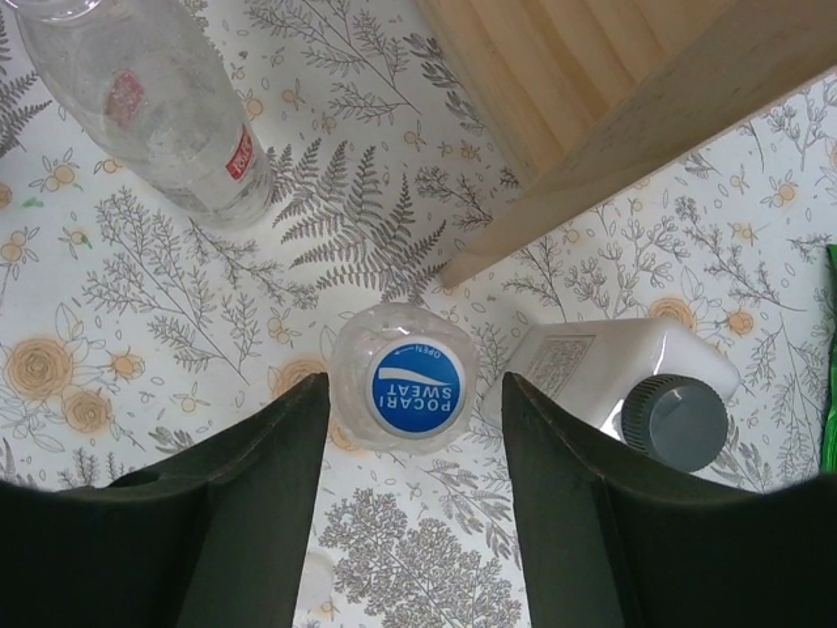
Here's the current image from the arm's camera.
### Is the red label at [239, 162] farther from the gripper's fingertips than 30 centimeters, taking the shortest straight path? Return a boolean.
false

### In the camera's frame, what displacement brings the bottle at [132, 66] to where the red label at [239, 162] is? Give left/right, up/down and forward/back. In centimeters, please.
0.5 centimeters to the right, 0.5 centimeters down, 8.9 centimeters forward

